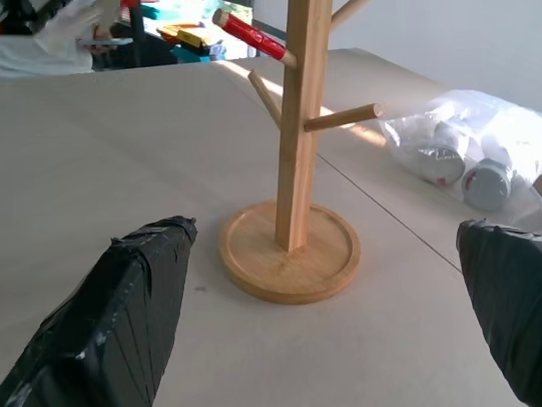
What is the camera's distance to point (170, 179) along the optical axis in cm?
42.9

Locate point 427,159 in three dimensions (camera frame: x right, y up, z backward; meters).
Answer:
(0.174, 0.049, -0.432)

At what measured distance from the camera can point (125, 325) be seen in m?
0.064

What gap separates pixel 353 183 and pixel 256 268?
0.611ft

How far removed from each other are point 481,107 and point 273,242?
308 mm

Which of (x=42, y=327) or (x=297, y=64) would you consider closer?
(x=42, y=327)

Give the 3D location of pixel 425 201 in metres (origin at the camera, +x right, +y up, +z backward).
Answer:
(0.166, 0.002, -0.420)

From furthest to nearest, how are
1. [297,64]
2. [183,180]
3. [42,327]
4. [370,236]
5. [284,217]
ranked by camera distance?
[183,180] → [370,236] → [284,217] → [297,64] → [42,327]

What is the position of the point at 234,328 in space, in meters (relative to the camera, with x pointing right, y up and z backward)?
(-0.025, -0.088, -0.279)

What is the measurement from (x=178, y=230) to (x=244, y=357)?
7.48 inches

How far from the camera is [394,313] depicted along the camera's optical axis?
293 mm

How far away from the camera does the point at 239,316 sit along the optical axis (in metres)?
0.288

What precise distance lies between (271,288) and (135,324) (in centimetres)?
23.1

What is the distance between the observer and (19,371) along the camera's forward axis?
5.7cm

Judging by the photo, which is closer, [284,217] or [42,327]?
[42,327]

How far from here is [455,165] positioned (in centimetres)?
40.9

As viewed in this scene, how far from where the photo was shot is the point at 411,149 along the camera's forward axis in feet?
1.466

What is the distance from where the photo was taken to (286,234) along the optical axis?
31.7 centimetres

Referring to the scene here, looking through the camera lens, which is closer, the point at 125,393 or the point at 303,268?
the point at 125,393

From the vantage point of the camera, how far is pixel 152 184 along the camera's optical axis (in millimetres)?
420

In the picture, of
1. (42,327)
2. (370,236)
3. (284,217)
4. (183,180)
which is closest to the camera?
(42,327)

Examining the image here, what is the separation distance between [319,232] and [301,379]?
0.135 metres

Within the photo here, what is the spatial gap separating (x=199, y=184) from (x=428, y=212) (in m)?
0.242
